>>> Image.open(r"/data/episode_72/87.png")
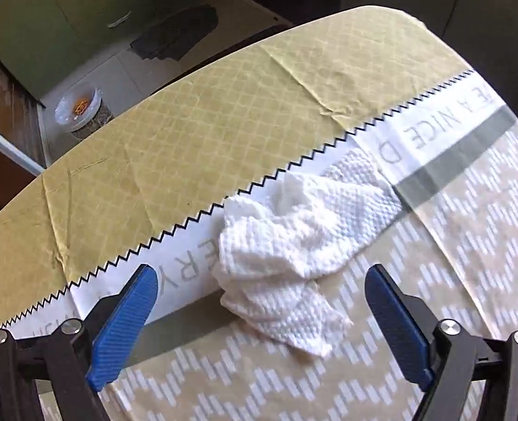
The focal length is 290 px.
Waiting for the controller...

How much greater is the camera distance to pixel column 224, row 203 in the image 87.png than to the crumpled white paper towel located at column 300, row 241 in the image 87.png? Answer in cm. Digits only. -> 3.5
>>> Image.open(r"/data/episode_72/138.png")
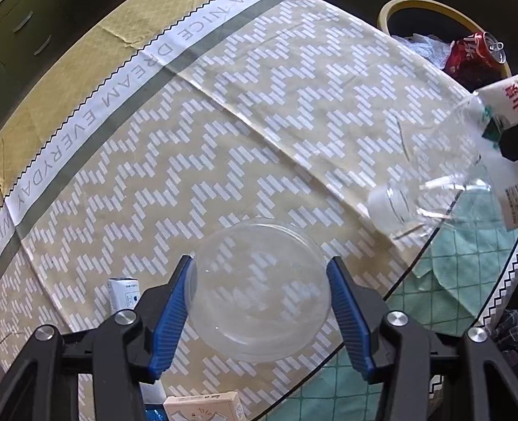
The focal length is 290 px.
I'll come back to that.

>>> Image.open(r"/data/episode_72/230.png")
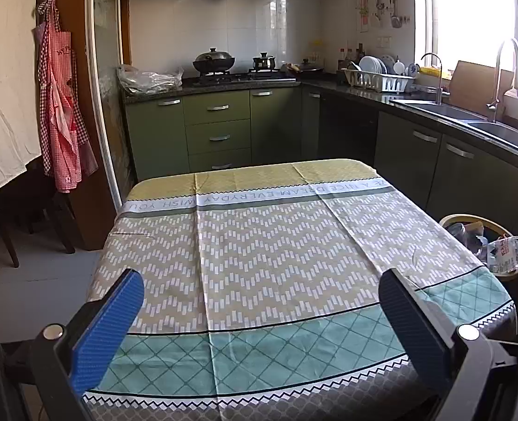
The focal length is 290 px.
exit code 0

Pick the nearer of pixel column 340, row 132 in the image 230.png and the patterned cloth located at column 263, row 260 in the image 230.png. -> patterned cloth located at column 263, row 260 in the image 230.png
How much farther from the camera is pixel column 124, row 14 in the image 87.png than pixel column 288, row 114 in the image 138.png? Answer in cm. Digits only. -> 90.3
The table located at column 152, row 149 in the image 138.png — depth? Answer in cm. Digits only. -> 24.0
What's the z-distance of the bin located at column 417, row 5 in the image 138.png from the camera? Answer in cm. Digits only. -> 32.3
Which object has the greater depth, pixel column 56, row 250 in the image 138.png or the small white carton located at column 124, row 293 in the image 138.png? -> pixel column 56, row 250 in the image 138.png
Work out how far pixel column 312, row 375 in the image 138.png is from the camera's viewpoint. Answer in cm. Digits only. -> 18.8
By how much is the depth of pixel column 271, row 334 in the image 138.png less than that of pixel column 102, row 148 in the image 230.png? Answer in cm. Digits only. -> 115.7
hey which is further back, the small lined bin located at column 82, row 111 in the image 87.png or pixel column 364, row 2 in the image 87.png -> small lined bin located at column 82, row 111 in the image 87.png
